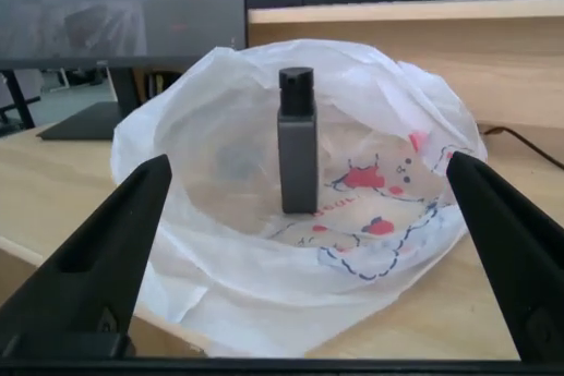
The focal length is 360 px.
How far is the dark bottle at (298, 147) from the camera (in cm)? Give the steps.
Actual size ≈ 13.8 cm
Edge pixels: (298, 68), (298, 213)
Apparent size = 213 - 68 = 145 px
Distance from the camera = focal length × actual size / apparent size = 360 × 13.8 / 145 = 34.3 cm
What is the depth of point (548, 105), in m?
0.512
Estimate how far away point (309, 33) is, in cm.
58.3
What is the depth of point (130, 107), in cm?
65.7
